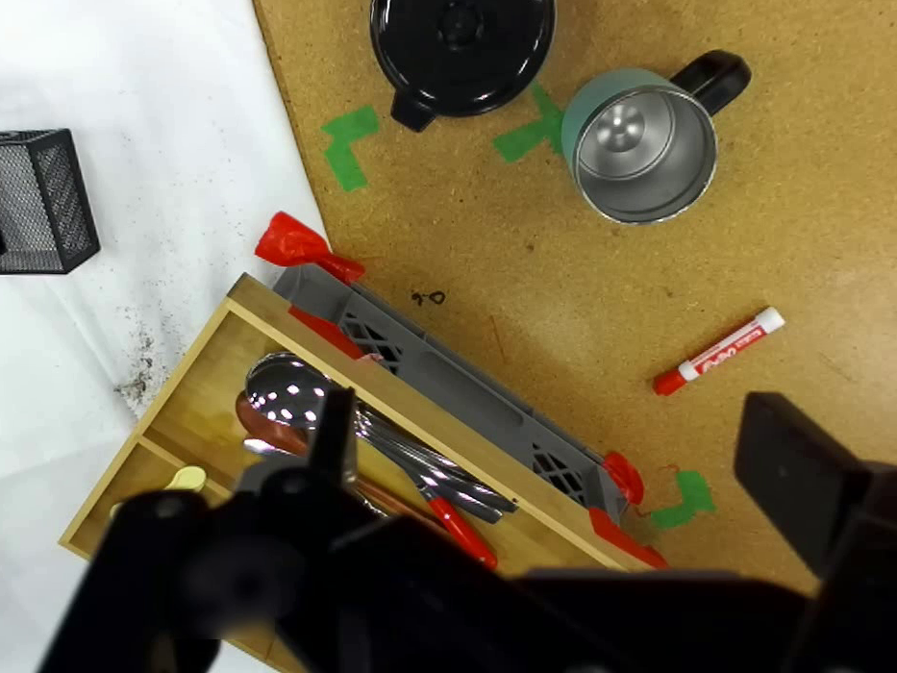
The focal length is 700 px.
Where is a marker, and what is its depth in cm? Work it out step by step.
Location: (721, 353)
Opposite edges: (654, 390), (780, 313)
Span in the image = √((780 − 654)² + (390 − 313)²) = 148 px
Actual span ≈ 12.2 cm
Distance from the camera = focal length × actual span ÷ span in the image = 700 × 12.2 ÷ 148 = 57.7 cm
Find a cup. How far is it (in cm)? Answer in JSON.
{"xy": [640, 148], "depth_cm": 54.4}
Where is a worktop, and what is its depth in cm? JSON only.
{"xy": [872, 211], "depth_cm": 55.9}
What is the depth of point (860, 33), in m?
0.509
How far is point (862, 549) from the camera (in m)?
0.092
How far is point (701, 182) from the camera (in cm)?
45.9
